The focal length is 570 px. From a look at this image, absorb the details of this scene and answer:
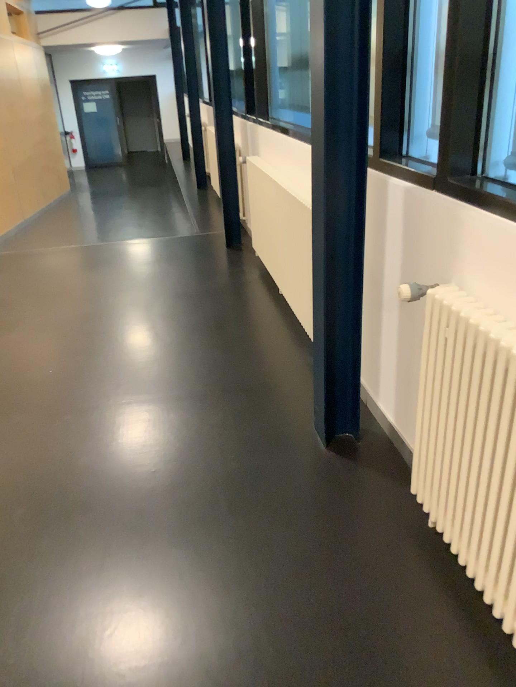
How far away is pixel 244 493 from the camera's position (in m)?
2.14

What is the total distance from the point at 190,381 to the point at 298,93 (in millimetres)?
2623

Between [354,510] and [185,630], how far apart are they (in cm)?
72

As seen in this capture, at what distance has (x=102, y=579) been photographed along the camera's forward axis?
5.94ft

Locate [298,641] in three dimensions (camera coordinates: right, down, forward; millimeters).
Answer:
(114, 841, 1564)

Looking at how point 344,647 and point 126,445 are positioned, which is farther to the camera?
point 126,445

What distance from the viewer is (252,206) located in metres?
4.57

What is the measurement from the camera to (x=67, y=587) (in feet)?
5.87

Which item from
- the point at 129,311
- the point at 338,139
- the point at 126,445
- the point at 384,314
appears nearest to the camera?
the point at 338,139

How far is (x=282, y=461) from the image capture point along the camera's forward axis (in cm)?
231

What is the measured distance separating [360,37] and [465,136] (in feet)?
1.55

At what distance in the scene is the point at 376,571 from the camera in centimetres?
177

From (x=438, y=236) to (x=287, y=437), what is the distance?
1102 millimetres

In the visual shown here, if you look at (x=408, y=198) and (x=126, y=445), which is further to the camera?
(x=126, y=445)

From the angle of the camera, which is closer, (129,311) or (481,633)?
(481,633)

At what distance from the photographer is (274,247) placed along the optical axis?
3.83 m

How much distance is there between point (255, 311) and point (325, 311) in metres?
1.61

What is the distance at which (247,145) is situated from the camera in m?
4.68

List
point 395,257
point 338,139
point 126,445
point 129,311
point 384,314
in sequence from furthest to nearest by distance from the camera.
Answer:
point 129,311 > point 126,445 > point 384,314 > point 395,257 > point 338,139

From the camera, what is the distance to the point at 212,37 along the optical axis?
15.3ft

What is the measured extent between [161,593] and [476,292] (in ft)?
4.24

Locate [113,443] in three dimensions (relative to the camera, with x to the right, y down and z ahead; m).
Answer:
(-0.63, 0.47, 2.48)

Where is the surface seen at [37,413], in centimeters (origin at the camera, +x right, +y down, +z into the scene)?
(-106, 37, 275)
